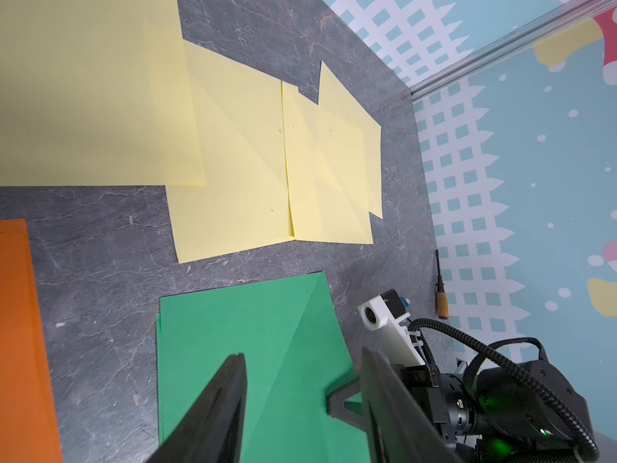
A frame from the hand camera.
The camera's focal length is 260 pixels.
Camera distance of pixel 480,260?
69 centimetres

Camera distance of pixel 240,91?
27 centimetres

Camera distance of pixel 236,83?
27 centimetres

